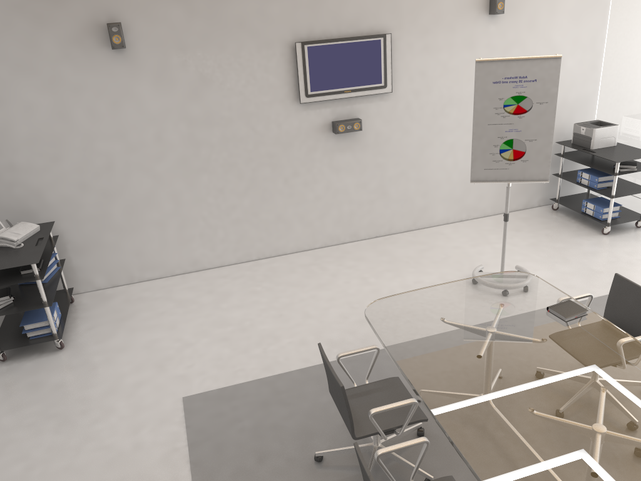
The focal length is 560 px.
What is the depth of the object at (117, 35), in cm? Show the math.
Opposite edges: (113, 22), (118, 48)
True size ≈ 23.7 cm
Size in the image = √((118 - 113)² + (48 - 22)²) = 26 px
Depth = focal length × true size / size in the image = 560 × 23.7 / 26 = 510.5 cm
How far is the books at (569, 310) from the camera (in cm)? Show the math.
Opposite edges: (547, 309), (587, 311)
True size ≈ 25.7 cm
Size in the image = √((587 - 547)² + (311 - 309)²) = 40 px
Depth = focal length × true size / size in the image = 560 × 25.7 / 40 = 359.8 cm
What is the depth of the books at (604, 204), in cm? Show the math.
Opposite edges: (584, 199), (619, 211)
True size ≈ 42.7 cm
Size in the image = √((619 - 584)² + (211 - 199)²) = 37 px
Depth = focal length × true size / size in the image = 560 × 42.7 / 37 = 646.3 cm
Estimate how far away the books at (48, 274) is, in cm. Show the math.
Opposite edges: (20, 284), (58, 260)
True size ≈ 40.8 cm
Size in the image = √((58 - 20)² + (284 - 260)²) = 45 px
Depth = focal length × true size / size in the image = 560 × 40.8 / 45 = 507.7 cm
